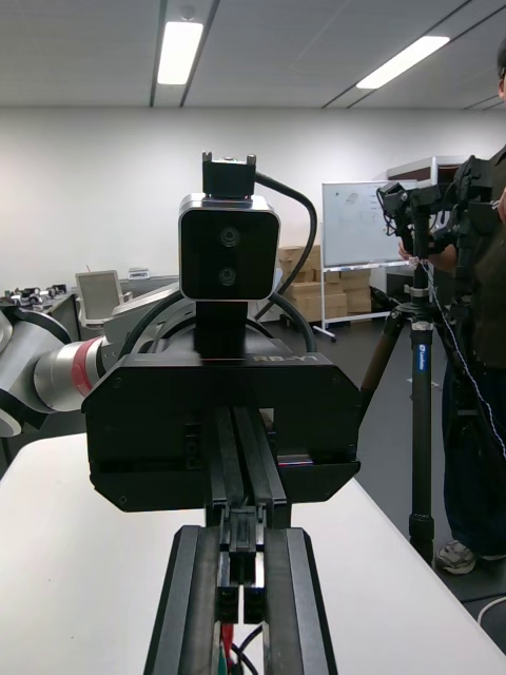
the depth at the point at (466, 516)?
Approximately 142 centimeters.
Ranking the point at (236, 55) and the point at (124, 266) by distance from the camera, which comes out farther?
The point at (124, 266).
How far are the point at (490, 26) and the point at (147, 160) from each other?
Approximately 355 centimeters.
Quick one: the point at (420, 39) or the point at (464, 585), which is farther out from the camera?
The point at (420, 39).
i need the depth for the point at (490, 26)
Approximately 366 centimeters.
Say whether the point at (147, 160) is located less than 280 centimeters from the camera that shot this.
No.
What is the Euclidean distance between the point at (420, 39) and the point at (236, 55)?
Approximately 166 centimeters.
